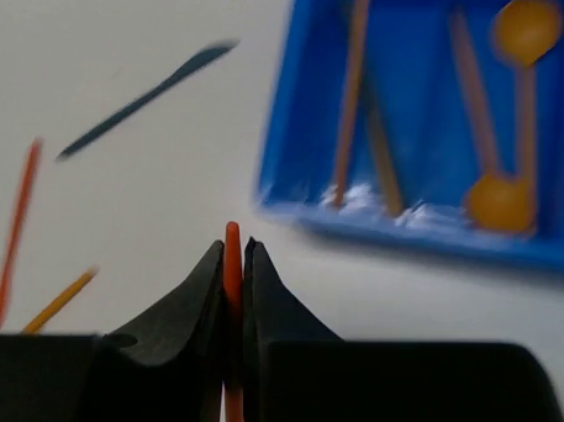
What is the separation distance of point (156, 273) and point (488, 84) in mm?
291

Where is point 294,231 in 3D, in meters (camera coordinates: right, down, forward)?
(0.009, 0.015, 0.370)

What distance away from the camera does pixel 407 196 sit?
0.348m

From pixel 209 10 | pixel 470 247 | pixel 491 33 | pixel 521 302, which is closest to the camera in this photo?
pixel 470 247

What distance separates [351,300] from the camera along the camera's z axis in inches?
13.89

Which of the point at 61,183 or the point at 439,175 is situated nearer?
the point at 439,175

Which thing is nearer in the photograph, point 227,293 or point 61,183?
point 227,293

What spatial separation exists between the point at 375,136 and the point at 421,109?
1.48 inches

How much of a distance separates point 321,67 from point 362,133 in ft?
0.191

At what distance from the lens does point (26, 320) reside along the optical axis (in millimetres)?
422

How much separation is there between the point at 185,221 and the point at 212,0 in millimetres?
196

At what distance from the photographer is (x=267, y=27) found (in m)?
0.400

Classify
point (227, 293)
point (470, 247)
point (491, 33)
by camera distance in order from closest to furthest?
point (227, 293) → point (470, 247) → point (491, 33)

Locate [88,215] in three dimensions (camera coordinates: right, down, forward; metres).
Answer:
(-0.172, 0.004, 0.421)

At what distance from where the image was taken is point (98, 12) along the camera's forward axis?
0.449 meters

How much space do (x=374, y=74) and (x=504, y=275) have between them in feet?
0.558

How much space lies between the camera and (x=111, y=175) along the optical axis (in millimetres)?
420

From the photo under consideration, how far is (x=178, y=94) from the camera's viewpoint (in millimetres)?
413

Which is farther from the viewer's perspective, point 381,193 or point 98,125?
point 98,125

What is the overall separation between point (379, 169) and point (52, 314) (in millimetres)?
304

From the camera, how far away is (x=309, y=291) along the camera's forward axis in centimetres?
36.2

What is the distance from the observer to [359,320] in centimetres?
34.9

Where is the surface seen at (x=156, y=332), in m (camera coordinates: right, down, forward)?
(-0.021, 0.020, 0.078)
